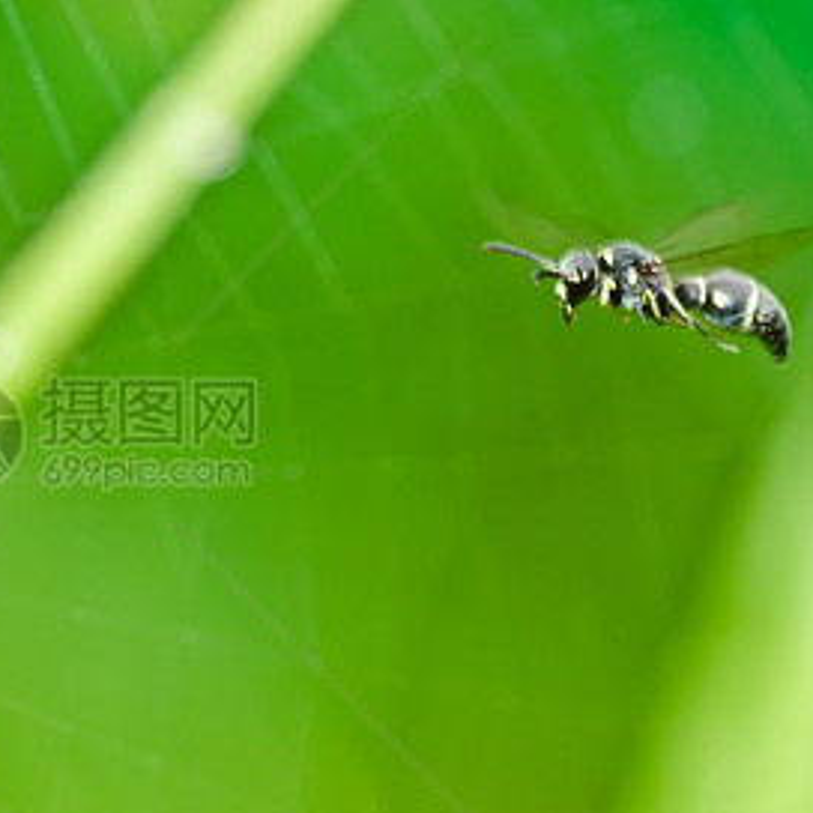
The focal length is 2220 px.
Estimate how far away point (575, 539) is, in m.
0.13
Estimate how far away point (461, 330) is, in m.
0.13
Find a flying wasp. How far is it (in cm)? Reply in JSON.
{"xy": [679, 294], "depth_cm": 11.7}
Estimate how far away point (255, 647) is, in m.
0.13
